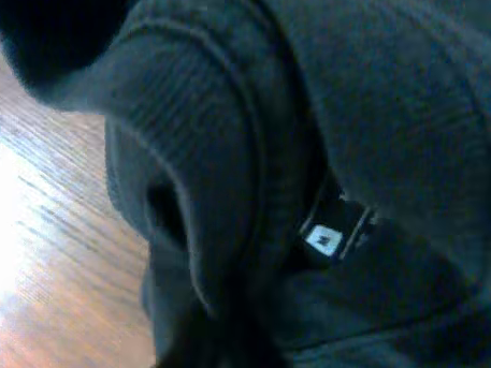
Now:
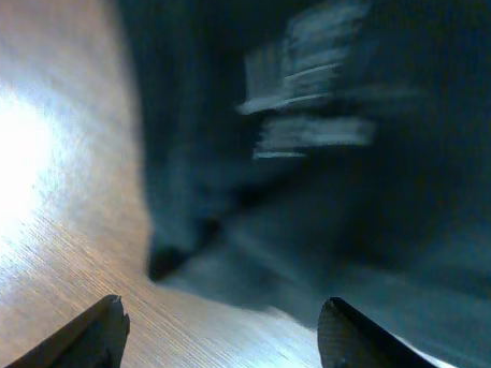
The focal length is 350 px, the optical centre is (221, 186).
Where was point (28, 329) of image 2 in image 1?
out of view
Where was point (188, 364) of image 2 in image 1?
out of view
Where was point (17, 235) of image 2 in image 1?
out of view
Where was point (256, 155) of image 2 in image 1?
hidden
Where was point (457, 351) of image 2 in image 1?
out of view
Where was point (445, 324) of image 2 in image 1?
out of view
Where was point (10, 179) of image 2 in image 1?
out of view
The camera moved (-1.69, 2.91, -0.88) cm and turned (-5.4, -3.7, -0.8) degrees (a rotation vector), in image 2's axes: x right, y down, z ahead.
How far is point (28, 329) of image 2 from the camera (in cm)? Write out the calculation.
Same point in image 1: out of view, so can't triangulate
Estimated depth ≈ 23.5 cm
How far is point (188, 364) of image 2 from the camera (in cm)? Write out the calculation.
Same point in image 1: out of view, so can't triangulate
Estimated depth ≈ 21.1 cm
